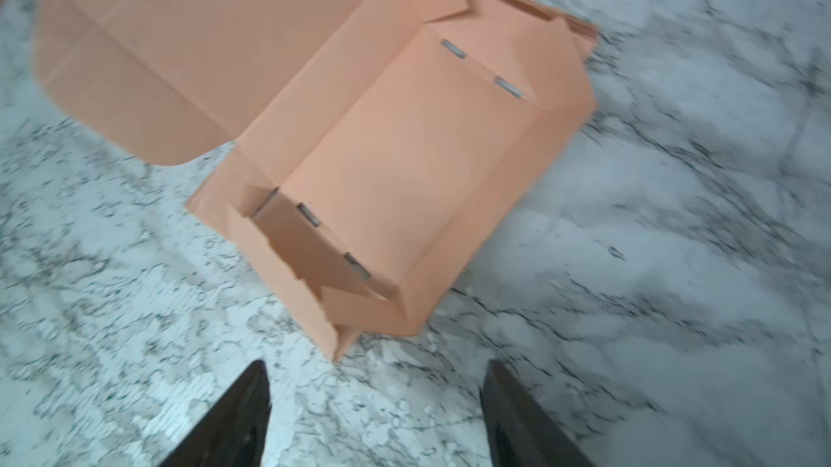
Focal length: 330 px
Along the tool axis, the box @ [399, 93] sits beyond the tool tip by 15.9 centimeters.
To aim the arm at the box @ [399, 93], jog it 1.1 centimeters to the right and 4.8 centimeters up.
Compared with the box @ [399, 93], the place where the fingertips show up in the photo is lower.
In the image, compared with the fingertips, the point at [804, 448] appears lower.
